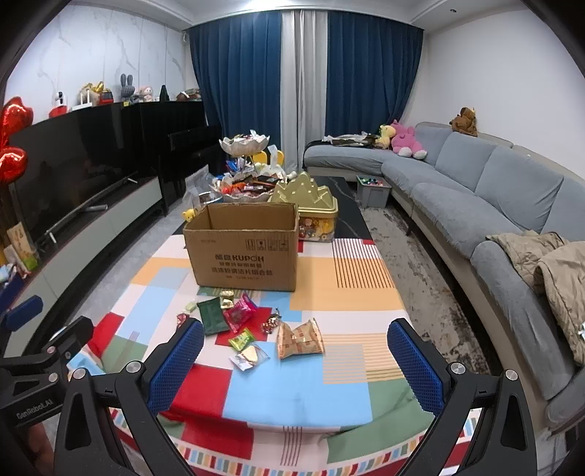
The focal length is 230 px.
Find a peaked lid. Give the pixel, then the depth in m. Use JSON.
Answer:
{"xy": [311, 204], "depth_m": 0.616}

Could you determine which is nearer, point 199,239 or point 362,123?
point 199,239

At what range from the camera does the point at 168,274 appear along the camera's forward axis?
541 millimetres

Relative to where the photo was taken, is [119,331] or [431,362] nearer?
[431,362]

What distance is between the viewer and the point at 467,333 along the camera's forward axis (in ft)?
2.558

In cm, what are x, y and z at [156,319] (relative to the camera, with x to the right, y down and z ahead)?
(-30.7, 14.7, 41.3)

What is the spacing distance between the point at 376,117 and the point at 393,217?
5.185ft

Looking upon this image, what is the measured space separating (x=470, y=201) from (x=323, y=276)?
114.7 cm

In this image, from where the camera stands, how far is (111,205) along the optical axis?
114.8 centimetres

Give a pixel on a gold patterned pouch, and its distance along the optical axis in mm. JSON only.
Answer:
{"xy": [299, 338], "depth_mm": 355}

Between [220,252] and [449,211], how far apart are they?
3.423ft

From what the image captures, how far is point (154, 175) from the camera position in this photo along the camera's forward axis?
1652 millimetres

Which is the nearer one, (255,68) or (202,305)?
(202,305)

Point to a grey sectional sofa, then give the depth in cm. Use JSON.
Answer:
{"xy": [475, 190], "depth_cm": 126.5}

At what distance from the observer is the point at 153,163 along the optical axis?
160.6 cm

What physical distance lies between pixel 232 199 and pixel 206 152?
1812mm

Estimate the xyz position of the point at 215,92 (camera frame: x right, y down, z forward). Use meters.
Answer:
(-1.036, -2.046, 2.224)

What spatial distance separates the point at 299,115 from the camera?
241.7cm

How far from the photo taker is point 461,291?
1.000 m

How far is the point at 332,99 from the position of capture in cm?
230.8
